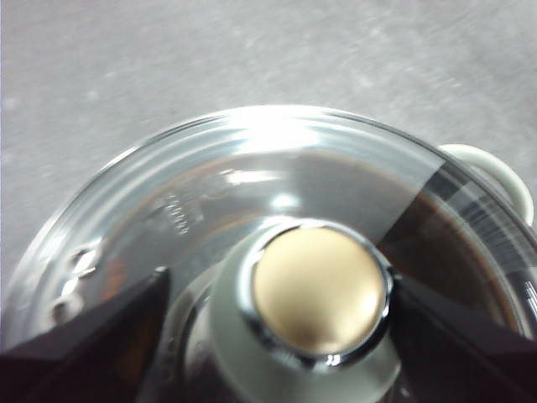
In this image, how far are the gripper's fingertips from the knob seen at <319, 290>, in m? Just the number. 0.025
